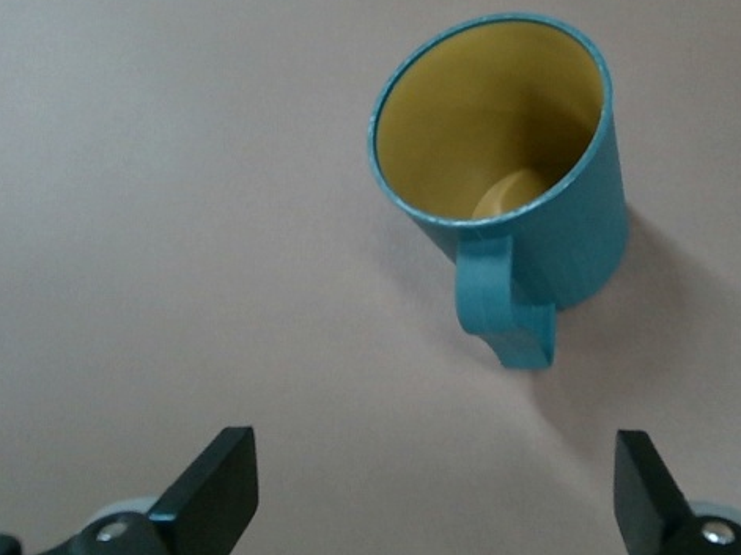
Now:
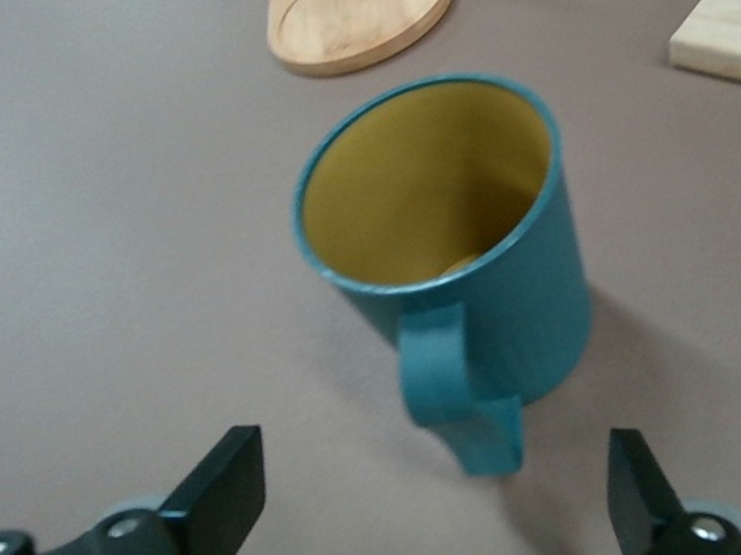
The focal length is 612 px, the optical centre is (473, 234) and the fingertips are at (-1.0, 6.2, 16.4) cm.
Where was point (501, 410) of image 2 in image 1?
[537, 317]
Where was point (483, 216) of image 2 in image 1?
[536, 137]
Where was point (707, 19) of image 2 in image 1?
out of view
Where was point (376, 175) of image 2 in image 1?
[442, 100]
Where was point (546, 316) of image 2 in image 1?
[585, 245]
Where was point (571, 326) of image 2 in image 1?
[607, 251]
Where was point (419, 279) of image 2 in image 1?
[476, 208]
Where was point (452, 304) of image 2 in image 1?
[503, 236]
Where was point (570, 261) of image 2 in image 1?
[612, 198]
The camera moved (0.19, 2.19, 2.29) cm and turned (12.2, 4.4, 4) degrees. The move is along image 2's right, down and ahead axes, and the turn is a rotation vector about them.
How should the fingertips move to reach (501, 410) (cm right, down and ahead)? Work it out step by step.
Same point in image 1: (537, 317)
Lens distortion: small
Without the rotation = (537, 317) rotated by (-12.2, -4.4, -4) degrees = (502, 452)
Parallax in y = 452 - 410 = 42 px
Pixels from centre = 452 - 234 = 218 px
Depth = (focal length * move down - pixels from centre * move ahead) / parallax = (612 * 2.19 - 218 * 2.29) / 42 = (1340.28 - 499.22) / 42 = 841.06 / 42 = 20.0 cm
Right of the camera = (x - centre x) * depth / focal length = (501 - 473) * 20.0 / 612 = 0.9 cm
Down from the camera = (y - centre y) * depth / focal length = (410 - 234) * 20.0 / 612 = 5.8 cm
Offset = (right, down, depth) - fingertips = (0.9, 5.8, 20.0) - (-1.0, 6.2, 16.4) = (1.9, -0.4, 3.6) cm
Between the fingers? no
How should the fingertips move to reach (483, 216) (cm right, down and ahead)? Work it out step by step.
Same point in image 1: (536, 137)
Lens distortion: small
Without the rotation = (536, 137) rotated by (-12.2, -4.4, -4) degrees = (486, 266)
Parallax in y = 266 - 216 = 50 px
Pixels from centre = 266 - 234 = 32 px
Depth = (focal length * move down - pixels from centre * move ahead) / parallax = (612 * 2.19 - 32 * 2.29) / 50 = (1340.28 - 73.28) / 50 = 1267 / 50 = 25.3 cm
Right of the camera = (x - centre x) * depth / focal length = (483 - 473) * 25.3 / 612 = 0.4 cm
Down from the camera = (y - centre y) * depth / focal length = (216 - 234) * 25.3 / 612 = -0.7 cm
Offset = (right, down, depth) - fingertips = (0.4, -0.7, 25.3) - (-1.0, 6.2, 16.4) = (1.4, -6.9, 8.9) cm
Between the fingers? no
